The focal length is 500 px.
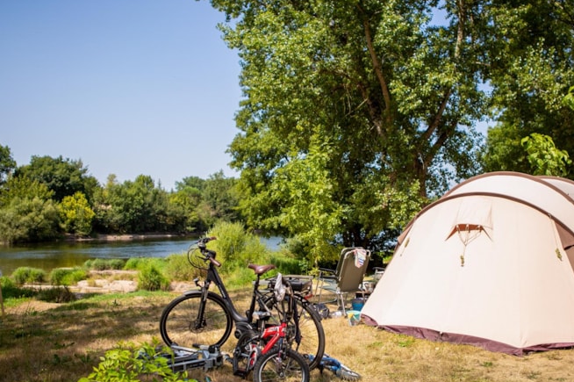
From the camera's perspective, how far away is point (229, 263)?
16.3 m

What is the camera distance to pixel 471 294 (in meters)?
5.87

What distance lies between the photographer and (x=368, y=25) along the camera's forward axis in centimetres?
1170

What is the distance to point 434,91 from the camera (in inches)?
447

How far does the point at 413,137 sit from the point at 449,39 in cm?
250

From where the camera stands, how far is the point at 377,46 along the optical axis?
1156 cm

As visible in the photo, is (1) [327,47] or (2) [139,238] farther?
(2) [139,238]

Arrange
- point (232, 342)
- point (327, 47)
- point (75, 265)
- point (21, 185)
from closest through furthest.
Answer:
point (232, 342), point (327, 47), point (75, 265), point (21, 185)

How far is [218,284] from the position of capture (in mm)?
4925

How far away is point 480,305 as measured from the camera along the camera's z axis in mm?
5775

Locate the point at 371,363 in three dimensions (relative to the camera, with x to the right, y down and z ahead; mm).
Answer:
(878, 1782, 5105)

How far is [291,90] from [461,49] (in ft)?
13.8

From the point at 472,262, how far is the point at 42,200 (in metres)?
53.8

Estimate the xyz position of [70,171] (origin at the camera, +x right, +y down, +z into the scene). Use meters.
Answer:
(-27.10, -2.39, 64.23)

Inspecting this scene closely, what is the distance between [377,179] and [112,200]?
51783 millimetres

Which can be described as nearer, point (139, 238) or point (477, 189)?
point (477, 189)

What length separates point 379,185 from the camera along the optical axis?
1262cm

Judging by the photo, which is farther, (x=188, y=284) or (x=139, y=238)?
(x=139, y=238)

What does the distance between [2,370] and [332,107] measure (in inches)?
418

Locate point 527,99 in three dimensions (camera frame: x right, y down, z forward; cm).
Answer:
(646, -245, 1323)

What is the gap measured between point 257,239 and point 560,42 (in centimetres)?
1096

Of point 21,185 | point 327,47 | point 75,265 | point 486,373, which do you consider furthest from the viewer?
point 21,185

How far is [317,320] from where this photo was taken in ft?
14.2
